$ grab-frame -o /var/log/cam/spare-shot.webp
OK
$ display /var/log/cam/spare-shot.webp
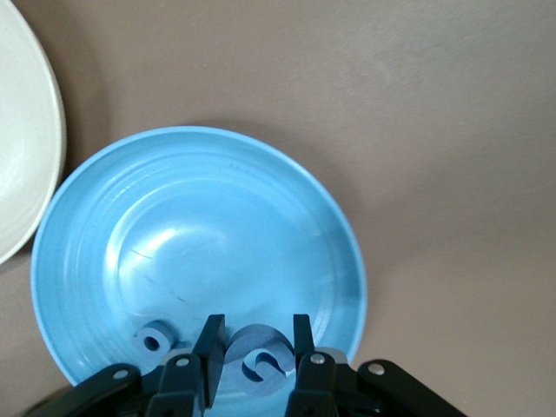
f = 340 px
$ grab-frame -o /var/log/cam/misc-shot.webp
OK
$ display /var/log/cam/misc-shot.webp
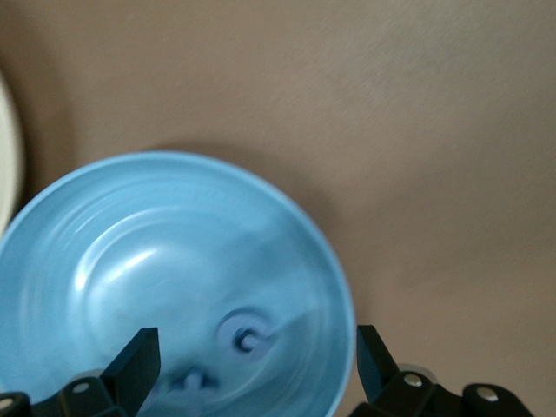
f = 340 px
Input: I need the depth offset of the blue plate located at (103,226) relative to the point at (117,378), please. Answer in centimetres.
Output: Roughly 7.7 cm.
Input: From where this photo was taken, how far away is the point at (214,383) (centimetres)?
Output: The depth is 20.6 cm.
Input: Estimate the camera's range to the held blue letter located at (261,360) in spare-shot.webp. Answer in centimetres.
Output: 14.8 cm, roughly.
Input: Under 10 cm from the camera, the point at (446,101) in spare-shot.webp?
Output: no
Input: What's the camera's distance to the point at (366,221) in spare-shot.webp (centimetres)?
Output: That's 21.1 cm.
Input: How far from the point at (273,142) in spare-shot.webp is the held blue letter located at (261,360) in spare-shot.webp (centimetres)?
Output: ~12.2 cm
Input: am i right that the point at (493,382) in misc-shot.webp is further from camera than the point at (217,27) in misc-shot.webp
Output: yes
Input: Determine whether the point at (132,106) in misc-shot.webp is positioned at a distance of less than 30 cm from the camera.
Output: yes
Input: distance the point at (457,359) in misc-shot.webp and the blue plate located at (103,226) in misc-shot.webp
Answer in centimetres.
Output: Looks like 22.8 cm.
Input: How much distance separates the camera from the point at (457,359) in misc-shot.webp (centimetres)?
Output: 20.9 cm.
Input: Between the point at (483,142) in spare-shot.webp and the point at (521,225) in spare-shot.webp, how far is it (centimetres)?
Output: Roughly 5.8 cm in a straight line.
